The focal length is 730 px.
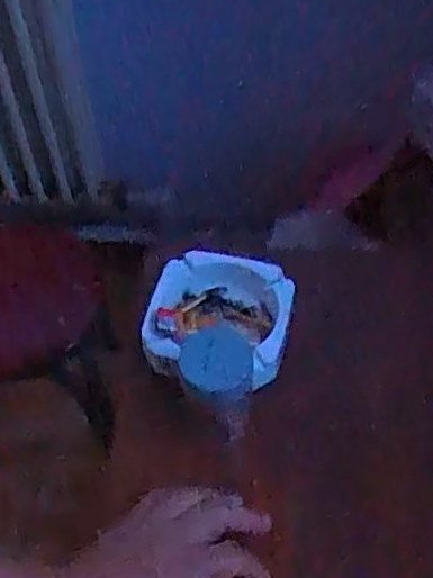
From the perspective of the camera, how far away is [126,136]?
0.40 metres

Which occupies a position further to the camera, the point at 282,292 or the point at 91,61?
the point at 282,292

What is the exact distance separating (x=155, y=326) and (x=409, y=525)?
0.25 meters

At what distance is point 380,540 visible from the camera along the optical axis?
550 millimetres

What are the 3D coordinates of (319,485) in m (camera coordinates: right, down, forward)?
(0.082, 0.156, 0.574)

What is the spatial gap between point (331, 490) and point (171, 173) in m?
0.28

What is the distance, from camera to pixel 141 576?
1.318 feet

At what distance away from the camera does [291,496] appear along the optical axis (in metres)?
0.57

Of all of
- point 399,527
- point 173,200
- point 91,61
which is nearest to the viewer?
point 91,61

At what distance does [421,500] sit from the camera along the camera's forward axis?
55.8 cm

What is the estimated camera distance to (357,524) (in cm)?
55.7

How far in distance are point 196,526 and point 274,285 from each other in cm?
21.6

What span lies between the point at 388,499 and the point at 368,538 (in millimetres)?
35

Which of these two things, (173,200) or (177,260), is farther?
(177,260)

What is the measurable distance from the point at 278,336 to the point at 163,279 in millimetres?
108

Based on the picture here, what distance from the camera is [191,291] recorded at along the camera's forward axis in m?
0.59

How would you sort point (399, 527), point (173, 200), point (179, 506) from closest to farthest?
point (179, 506) < point (173, 200) < point (399, 527)

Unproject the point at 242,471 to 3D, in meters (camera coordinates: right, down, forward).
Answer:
(0.021, 0.145, 0.576)

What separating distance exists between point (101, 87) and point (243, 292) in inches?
10.93

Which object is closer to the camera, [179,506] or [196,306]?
[179,506]

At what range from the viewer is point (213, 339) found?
0.49 metres

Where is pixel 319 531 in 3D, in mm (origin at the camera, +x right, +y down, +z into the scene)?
(81, 188, 558)

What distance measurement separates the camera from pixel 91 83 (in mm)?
322
